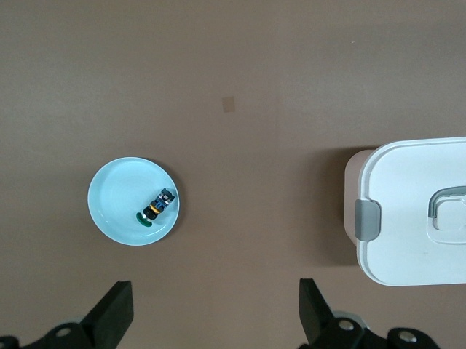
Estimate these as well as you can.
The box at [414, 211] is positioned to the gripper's right.
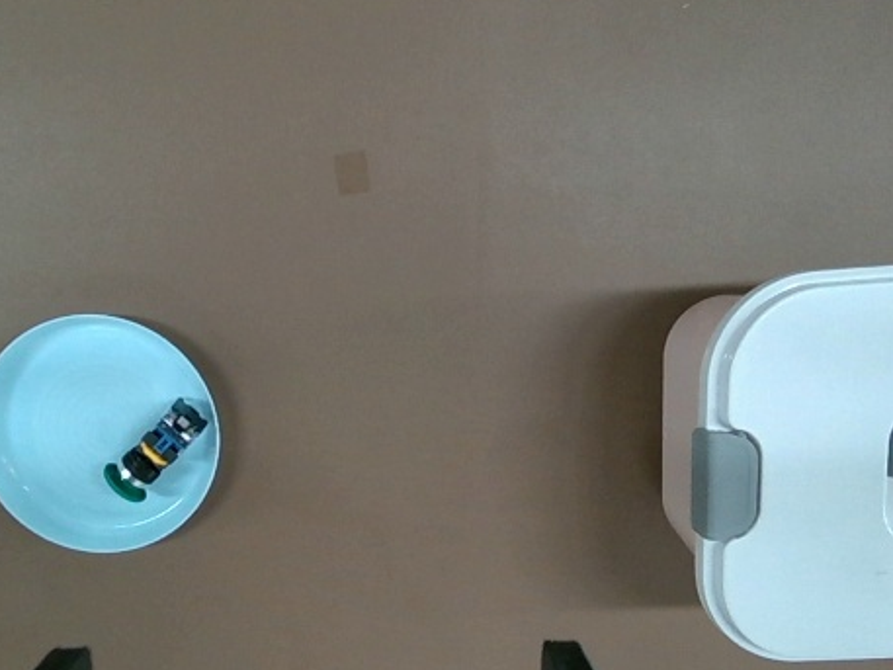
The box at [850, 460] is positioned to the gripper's right.
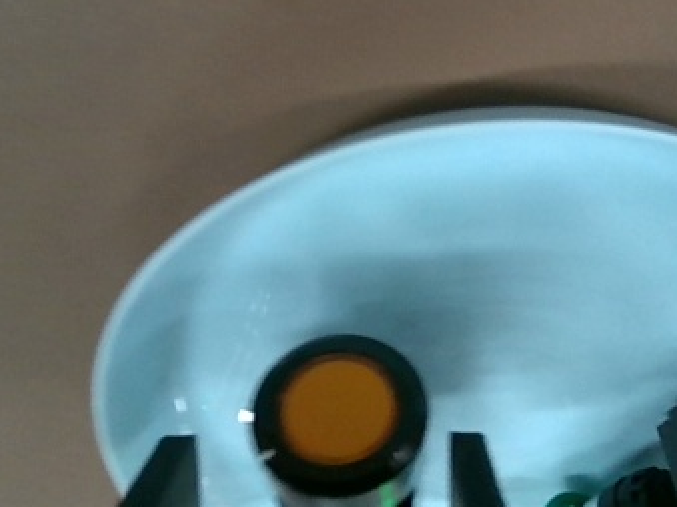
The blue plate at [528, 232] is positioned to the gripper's right.
